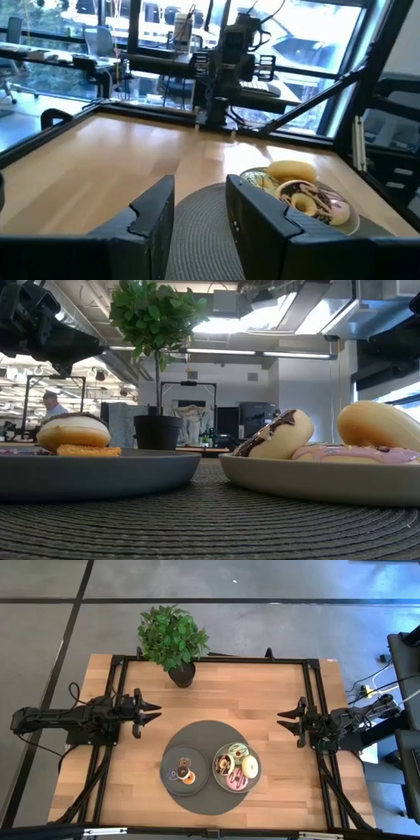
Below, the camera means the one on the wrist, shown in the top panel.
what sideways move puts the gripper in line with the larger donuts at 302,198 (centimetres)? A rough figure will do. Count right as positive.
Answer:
17
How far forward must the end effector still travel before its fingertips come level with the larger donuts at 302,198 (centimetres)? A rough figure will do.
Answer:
23
